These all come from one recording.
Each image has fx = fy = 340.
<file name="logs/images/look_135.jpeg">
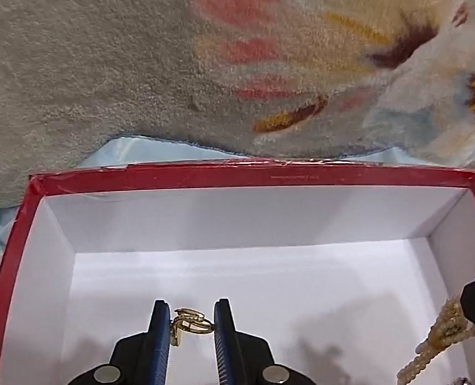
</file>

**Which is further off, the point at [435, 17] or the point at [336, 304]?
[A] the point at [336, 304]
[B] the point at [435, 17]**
A

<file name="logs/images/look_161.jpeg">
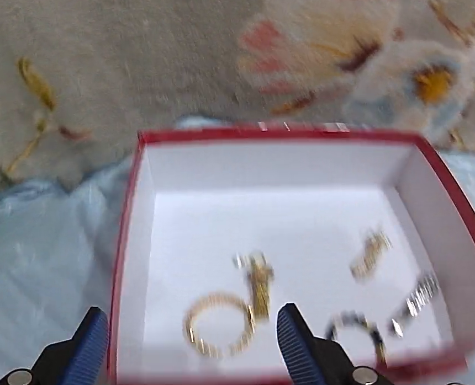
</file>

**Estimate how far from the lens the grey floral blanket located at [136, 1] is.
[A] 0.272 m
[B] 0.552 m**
A

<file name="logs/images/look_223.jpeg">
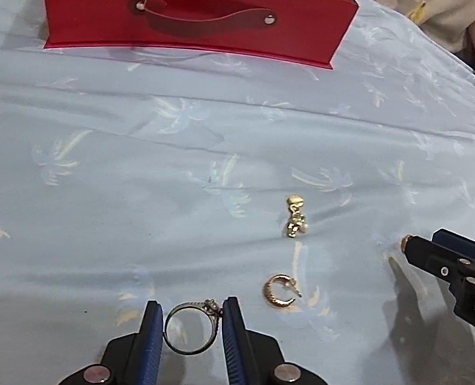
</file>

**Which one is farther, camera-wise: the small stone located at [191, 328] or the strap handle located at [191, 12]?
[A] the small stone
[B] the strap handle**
B

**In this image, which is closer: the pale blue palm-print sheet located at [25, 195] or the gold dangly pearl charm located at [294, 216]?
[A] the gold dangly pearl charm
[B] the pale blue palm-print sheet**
B

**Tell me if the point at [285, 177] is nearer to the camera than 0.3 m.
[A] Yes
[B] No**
A

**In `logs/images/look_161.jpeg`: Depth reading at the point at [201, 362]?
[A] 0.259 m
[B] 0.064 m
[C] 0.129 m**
A

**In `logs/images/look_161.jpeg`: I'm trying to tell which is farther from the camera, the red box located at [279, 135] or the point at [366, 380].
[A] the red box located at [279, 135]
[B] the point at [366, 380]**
A

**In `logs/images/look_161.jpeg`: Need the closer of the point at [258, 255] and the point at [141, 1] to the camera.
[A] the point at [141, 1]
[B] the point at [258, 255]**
A

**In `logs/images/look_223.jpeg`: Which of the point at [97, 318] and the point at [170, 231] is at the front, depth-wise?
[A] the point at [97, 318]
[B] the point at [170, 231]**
A

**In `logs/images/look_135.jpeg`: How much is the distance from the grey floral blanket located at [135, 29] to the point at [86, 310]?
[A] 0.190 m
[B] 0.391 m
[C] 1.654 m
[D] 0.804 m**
A

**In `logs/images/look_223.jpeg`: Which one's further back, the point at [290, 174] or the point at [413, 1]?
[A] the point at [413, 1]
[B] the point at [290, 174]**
A

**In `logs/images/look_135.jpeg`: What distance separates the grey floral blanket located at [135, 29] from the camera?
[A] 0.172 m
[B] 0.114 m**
A

